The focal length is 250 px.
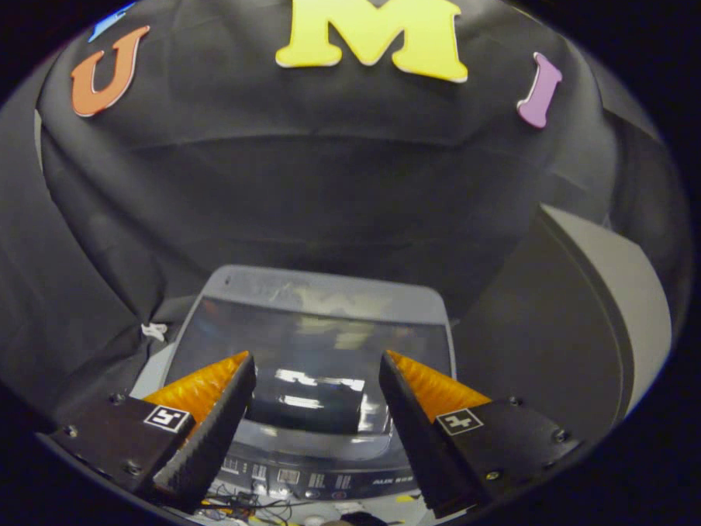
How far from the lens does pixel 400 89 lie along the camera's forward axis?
34.5cm

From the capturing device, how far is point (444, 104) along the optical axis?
1.207 feet

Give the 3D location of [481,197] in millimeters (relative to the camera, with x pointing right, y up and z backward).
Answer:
(334, 184, -544)

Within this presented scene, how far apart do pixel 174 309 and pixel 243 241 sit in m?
0.540

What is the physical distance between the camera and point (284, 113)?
1.214 feet

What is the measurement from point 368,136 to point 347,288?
1.117ft

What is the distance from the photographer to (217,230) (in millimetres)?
571

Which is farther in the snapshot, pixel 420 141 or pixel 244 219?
pixel 244 219

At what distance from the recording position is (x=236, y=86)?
0.307 m

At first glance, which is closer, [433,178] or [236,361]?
[236,361]

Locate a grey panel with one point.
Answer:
(605,311)

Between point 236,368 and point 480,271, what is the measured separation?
808mm

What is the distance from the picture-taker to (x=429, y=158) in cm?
46.6

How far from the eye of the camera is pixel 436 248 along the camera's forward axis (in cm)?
66.3

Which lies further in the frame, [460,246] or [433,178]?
[460,246]

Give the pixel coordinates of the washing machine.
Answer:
(318, 351)

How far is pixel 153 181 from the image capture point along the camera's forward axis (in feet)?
1.407

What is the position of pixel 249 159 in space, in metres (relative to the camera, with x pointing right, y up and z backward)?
(-0.201, 0.242, -0.437)

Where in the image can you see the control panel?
(318, 478)

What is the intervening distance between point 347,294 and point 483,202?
488 millimetres
